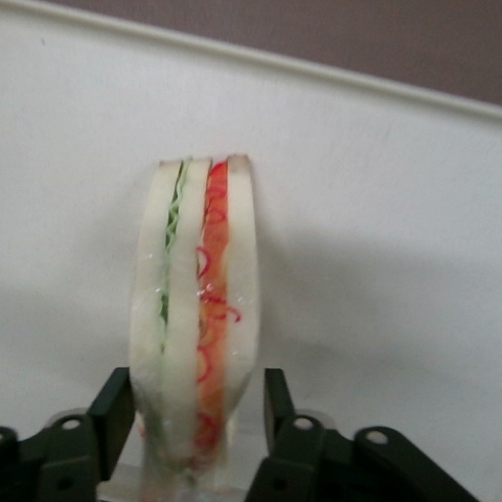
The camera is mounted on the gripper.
With respect to the fingers, the tray seen at (x=410, y=203) is located on the right.
For the arm to point straight at the tray seen at (x=410, y=203), its up/down shift in the gripper's own frame is 0.071 m up.
Along where the gripper points, the separation between its tips and the tray seen at (x=410, y=203) is 0.053 m.
